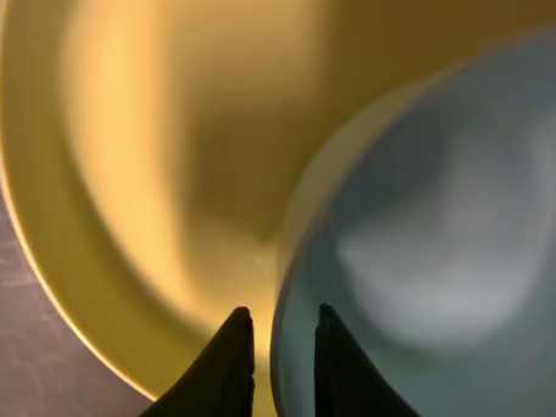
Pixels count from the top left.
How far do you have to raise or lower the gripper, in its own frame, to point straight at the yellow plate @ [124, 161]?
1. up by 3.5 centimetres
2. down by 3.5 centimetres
1
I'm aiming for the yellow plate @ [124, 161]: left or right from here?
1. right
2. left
2
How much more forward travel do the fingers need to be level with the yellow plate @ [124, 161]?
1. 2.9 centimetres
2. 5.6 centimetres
1
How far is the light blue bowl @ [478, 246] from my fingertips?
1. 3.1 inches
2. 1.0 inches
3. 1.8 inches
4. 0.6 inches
1
